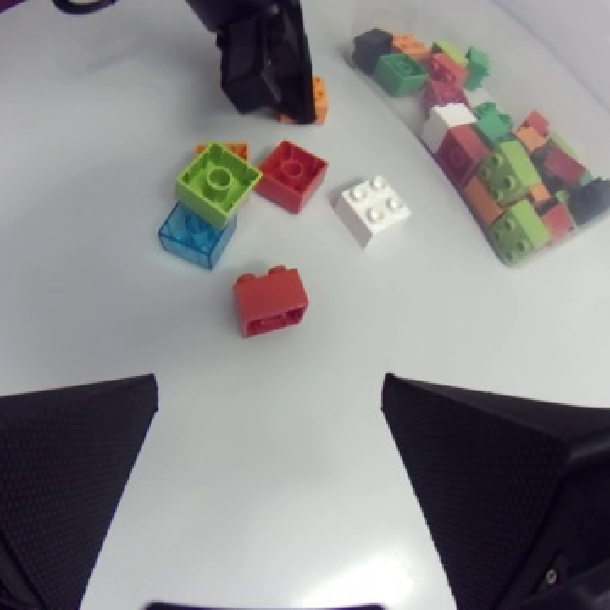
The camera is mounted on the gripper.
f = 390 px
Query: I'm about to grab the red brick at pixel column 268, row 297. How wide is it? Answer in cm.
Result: The breadth of the red brick at pixel column 268, row 297 is about 3.3 centimetres.
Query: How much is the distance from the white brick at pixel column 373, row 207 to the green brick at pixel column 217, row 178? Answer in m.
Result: Straight-line distance, the white brick at pixel column 373, row 207 to the green brick at pixel column 217, row 178: 0.090 metres.
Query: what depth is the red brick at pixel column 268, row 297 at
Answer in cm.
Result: Seen from the camera, the red brick at pixel column 268, row 297 lies at a depth of 17.7 centimetres.
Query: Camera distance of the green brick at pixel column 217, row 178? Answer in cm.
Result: Relative to the camera, the green brick at pixel column 217, row 178 sits at a depth of 19.1 centimetres.
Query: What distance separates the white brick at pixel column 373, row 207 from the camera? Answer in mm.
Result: Seen from the camera, the white brick at pixel column 373, row 207 lies at a depth of 214 millimetres.
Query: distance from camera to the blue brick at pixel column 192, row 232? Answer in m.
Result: The z-distance from the camera to the blue brick at pixel column 192, row 232 is 0.198 metres.
